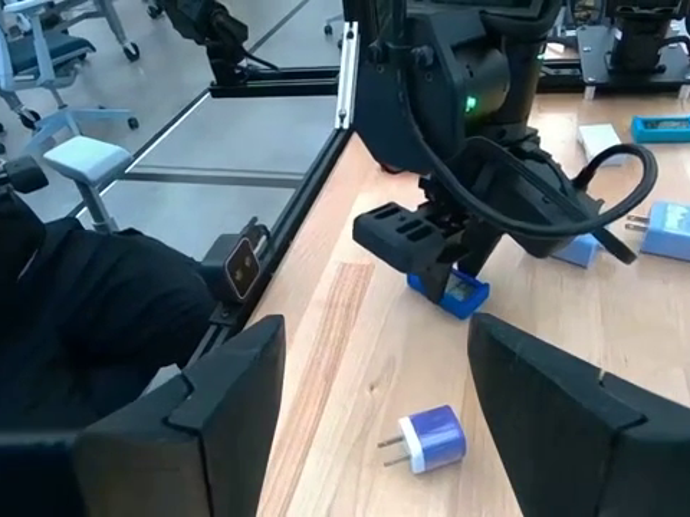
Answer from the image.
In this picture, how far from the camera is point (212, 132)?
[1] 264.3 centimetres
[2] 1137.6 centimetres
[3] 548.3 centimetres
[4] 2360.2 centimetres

[1]

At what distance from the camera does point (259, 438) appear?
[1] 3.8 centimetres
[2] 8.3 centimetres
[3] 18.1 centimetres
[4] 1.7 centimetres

[2]

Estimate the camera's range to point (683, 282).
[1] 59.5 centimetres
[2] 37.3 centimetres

[2]

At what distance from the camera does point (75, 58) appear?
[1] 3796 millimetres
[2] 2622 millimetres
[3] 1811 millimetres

[2]

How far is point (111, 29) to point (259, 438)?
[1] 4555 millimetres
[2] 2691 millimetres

[1]

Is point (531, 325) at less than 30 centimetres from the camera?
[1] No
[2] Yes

[1]

